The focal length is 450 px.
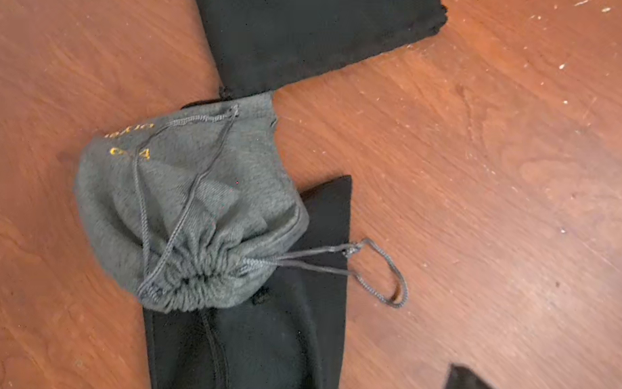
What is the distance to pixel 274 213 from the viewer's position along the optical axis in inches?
11.98

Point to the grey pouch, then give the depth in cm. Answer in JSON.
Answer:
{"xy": [185, 200], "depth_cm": 26.0}

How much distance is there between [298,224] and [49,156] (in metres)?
0.286

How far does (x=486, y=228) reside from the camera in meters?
0.404

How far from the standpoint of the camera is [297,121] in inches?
16.33

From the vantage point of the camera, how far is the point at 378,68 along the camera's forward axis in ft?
1.367

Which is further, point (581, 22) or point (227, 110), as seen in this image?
point (581, 22)

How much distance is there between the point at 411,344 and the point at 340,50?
23.3cm

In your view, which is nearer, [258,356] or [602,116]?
[258,356]

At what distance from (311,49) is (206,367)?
259 mm

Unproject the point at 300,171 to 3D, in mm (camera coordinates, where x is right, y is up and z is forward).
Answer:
(-12, 20, 410)

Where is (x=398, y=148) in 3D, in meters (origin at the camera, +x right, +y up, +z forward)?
(0.070, 0.038, 0.411)

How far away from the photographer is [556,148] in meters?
0.408

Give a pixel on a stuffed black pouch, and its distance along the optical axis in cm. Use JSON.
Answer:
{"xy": [241, 383], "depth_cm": 32.2}

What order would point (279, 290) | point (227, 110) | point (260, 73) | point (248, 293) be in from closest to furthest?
point (248, 293), point (279, 290), point (227, 110), point (260, 73)

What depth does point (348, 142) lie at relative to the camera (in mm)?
412

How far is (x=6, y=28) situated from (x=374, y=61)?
1.298ft

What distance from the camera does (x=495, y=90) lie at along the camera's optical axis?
0.413 metres

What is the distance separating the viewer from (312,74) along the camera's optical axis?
41.2 cm
